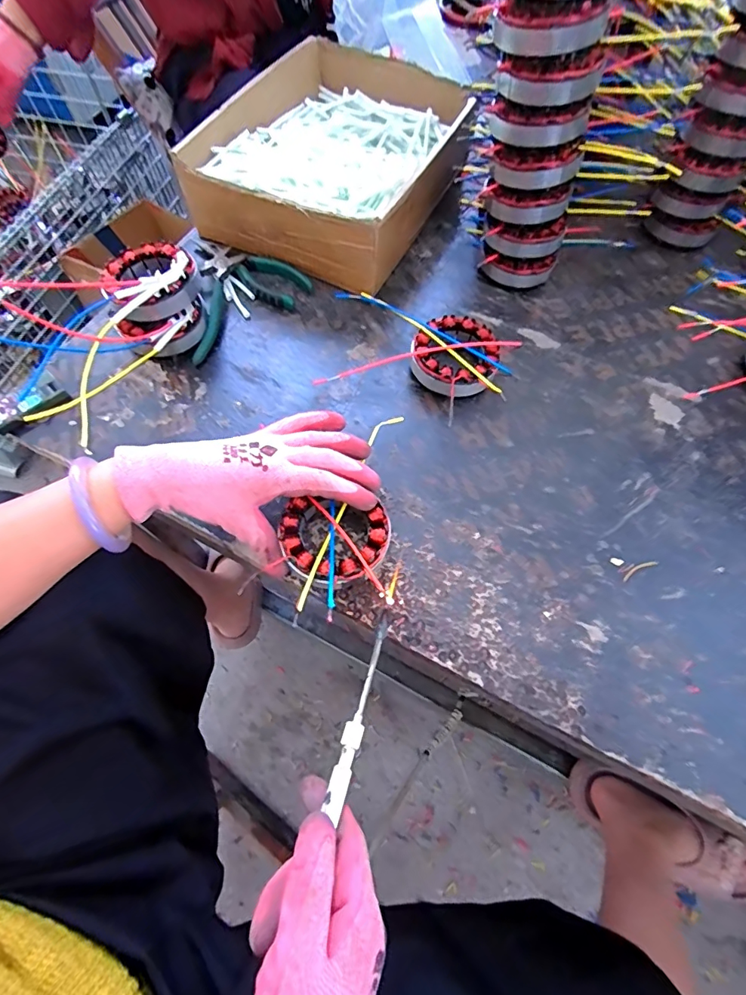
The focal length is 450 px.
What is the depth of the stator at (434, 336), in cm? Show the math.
Edge pixels: (312, 381), (502, 392)
Actual span ≈ 19.3 cm
Span in pixels = √((502 - 312)² + (392 - 381)²) = 190 px
Distance = focal length · actual span / span in pixels = 450 · 19.3 / 190 = 45.7 cm
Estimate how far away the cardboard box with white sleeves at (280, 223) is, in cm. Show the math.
Edge pixels: (208, 117), (440, 202)
Actual span ≈ 30.6 cm
Span in pixels = √((440 - 208)² + (202 - 117)²) = 247 px
Distance = focal length · actual span / span in pixels = 450 · 30.6 / 247 = 55.7 cm
